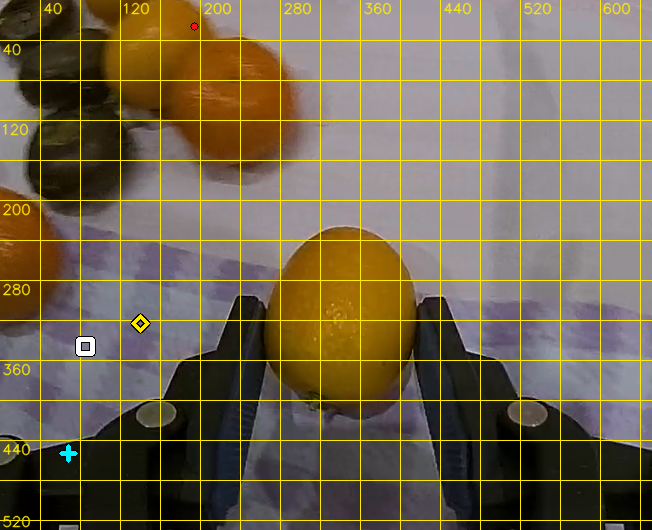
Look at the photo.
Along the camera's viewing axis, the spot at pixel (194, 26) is 15.7 centimetres out.
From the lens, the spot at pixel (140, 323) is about 15.1 centimetres away.
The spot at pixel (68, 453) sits 7.8 centimetres from the camera.
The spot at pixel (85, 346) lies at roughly 15.0 centimetres from the camera.
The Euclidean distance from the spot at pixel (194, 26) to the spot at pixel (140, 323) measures 9.5 centimetres.
